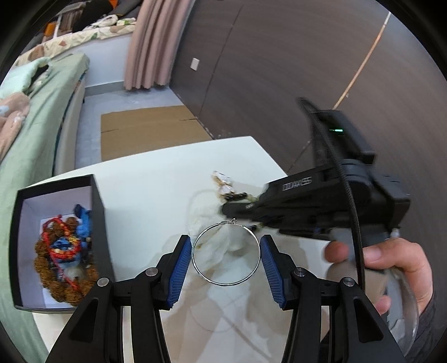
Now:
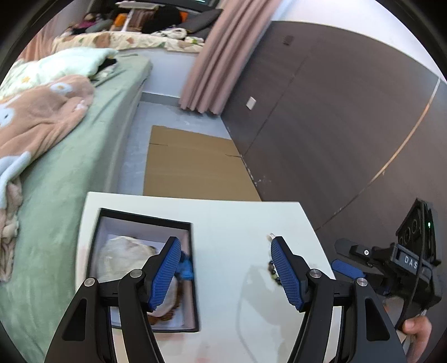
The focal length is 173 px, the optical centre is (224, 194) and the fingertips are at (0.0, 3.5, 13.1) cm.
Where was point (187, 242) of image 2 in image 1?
[90, 195]
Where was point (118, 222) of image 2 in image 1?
[38, 201]
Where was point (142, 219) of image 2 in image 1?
[51, 188]
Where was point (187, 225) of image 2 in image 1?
[88, 177]
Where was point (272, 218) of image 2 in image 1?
[219, 156]
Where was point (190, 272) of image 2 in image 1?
[88, 226]
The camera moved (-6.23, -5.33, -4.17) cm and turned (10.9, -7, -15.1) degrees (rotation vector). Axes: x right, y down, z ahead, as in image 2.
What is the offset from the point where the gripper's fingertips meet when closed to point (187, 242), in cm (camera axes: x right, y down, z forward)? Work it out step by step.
Match in image 1: (90, 195)
Lens distortion: too large to triangulate
Estimated depth ≈ 17.2 cm
Right of the camera ≈ -3.9 cm
Down from the camera ≈ 5.0 cm
Offset = (right, down, depth) - fingertips = (-3.9, 5.0, 17.2) - (0.0, 3.5, 13.1) = (-3.9, 1.5, 4.1) cm
Between the fingers? no
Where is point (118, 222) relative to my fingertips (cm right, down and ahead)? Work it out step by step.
Match in image 1: (38, 201)
Lens distortion: too large to triangulate
Estimated depth ≈ 15.7 cm
Right of the camera ≈ -11.4 cm
Down from the camera ≈ 3.0 cm
Offset = (right, down, depth) - fingertips = (-11.4, 3.0, 15.7) - (0.0, 3.5, 13.1) = (-11.4, -0.5, 2.6) cm
Between the fingers? no
